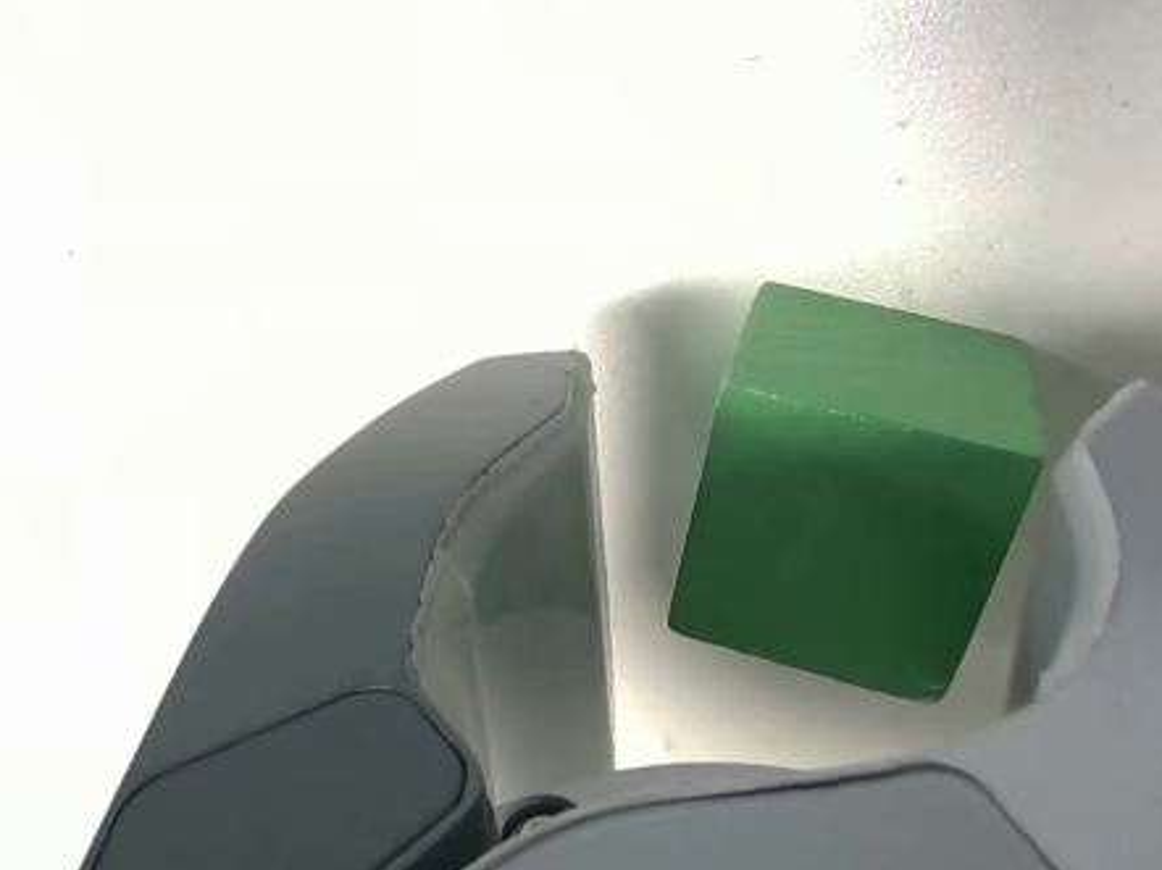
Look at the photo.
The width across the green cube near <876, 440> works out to 3.8cm.
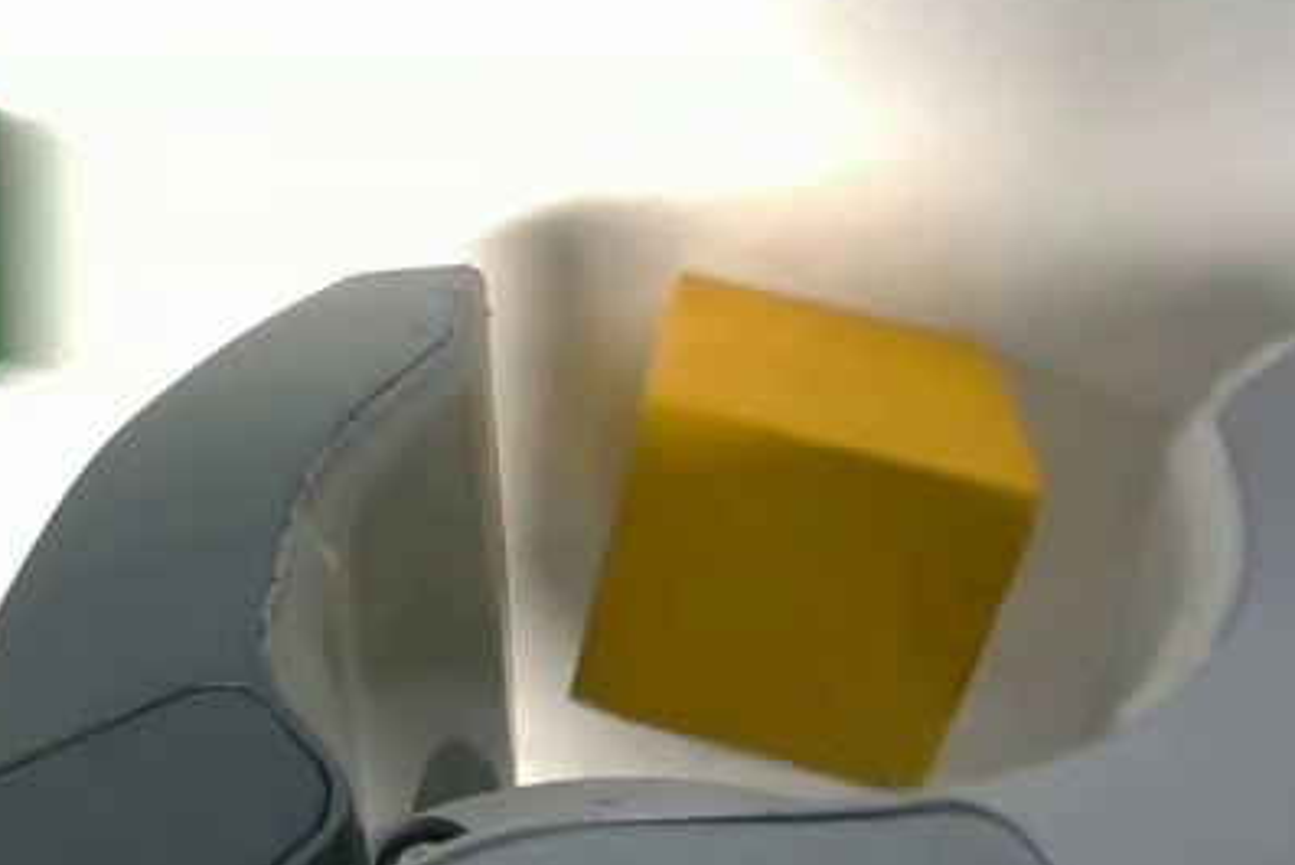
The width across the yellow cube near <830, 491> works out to 3.9cm.
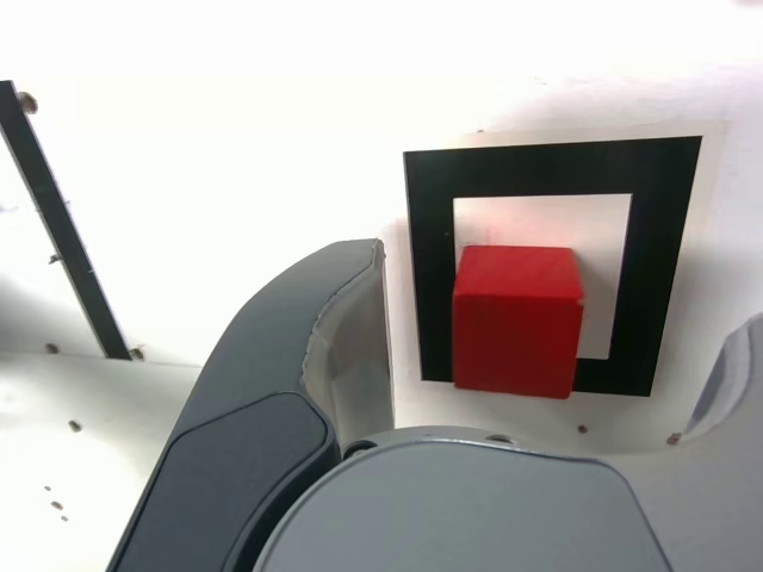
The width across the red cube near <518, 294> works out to 4.0cm.
